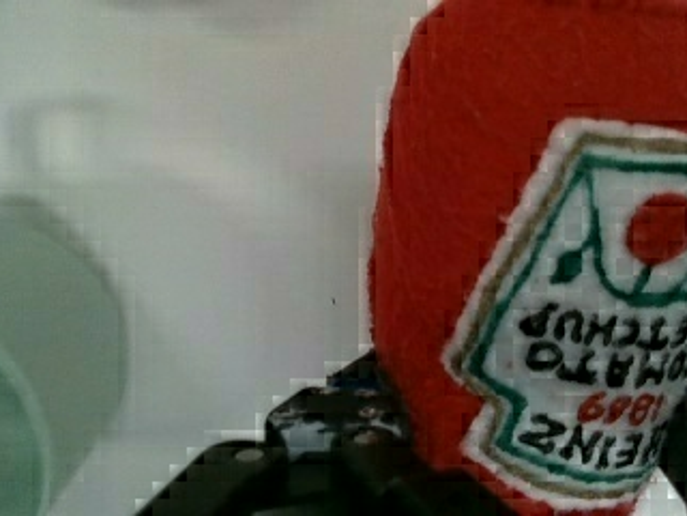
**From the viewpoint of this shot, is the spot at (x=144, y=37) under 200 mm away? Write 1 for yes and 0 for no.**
0

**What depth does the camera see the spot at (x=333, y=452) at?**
11 cm.

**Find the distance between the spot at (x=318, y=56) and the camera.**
25 cm.

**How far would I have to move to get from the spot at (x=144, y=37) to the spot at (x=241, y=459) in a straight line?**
20 cm.

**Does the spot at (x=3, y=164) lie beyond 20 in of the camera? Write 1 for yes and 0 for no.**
0

